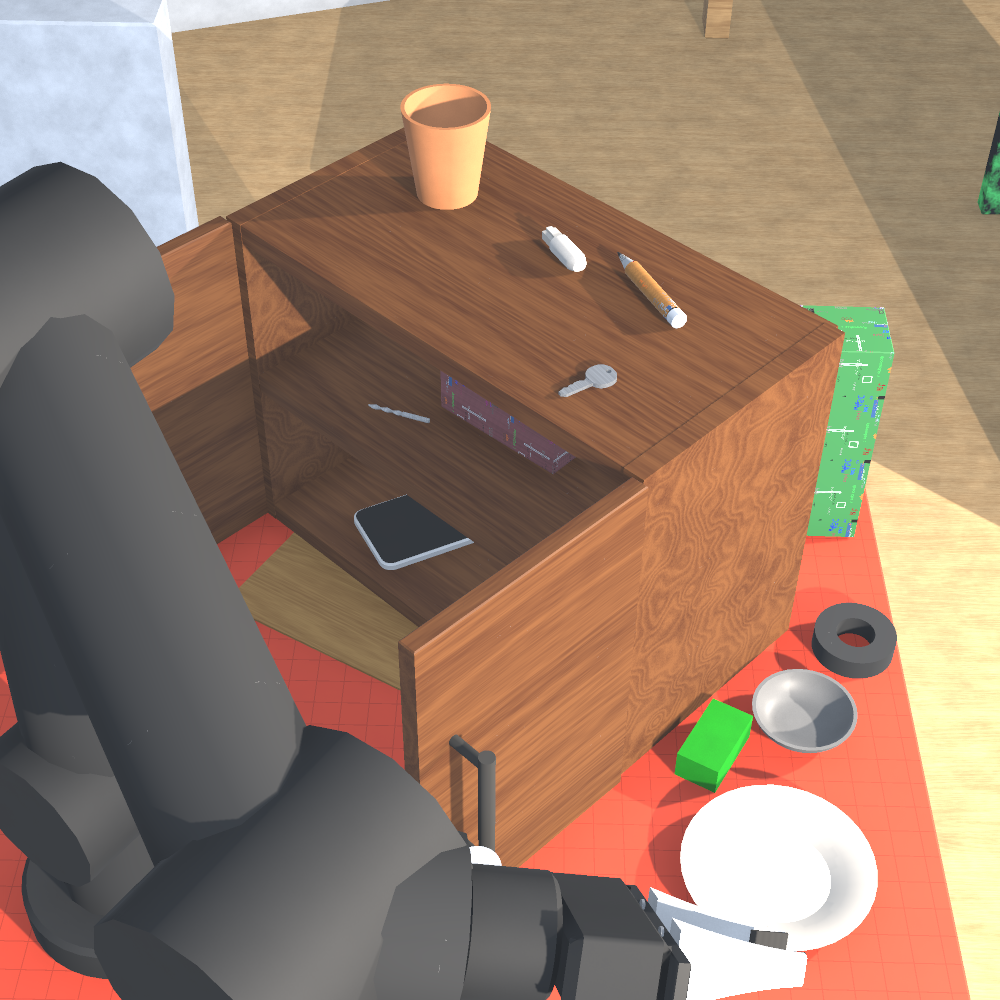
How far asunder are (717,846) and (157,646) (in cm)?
62.8

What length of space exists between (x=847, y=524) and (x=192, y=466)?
0.57 metres

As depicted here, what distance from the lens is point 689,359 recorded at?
112.7 cm

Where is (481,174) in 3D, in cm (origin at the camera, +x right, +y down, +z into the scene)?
(-1.5, -26.0, 129.8)

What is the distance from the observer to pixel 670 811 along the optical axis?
1231mm

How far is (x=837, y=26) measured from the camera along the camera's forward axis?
3.85 meters

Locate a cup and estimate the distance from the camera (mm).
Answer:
[446,150], 1215 mm

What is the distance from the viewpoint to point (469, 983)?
66.8 centimetres

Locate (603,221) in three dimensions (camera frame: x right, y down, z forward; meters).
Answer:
(0.080, -0.214, 1.250)

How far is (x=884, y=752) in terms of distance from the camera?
127.3 cm

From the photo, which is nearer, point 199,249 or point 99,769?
point 99,769

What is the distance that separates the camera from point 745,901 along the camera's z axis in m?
1.17

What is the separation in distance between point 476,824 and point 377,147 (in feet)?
1.84

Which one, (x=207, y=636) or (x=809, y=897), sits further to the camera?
(x=809, y=897)

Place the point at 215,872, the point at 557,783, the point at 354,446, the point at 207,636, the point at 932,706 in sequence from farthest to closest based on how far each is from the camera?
1. the point at 932,706
2. the point at 354,446
3. the point at 557,783
4. the point at 207,636
5. the point at 215,872

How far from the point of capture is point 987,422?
280.1 cm

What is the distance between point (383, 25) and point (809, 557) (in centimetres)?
273.0

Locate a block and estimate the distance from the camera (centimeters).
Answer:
(713,745), 124.5 centimeters

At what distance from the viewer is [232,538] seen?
4.729ft
